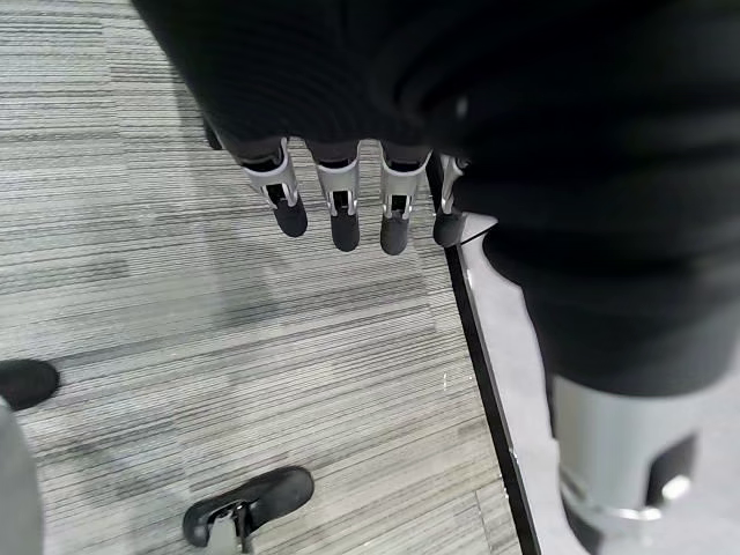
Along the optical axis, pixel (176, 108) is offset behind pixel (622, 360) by 53.6 cm.
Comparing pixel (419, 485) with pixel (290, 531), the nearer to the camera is pixel (290, 531).
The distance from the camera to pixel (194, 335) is 55.9 cm.
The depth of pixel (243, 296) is 59.5 cm.
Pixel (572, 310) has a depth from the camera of 6.5 cm.
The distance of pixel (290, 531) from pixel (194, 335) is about 33.7 cm.
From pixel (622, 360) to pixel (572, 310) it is 1.1 cm.
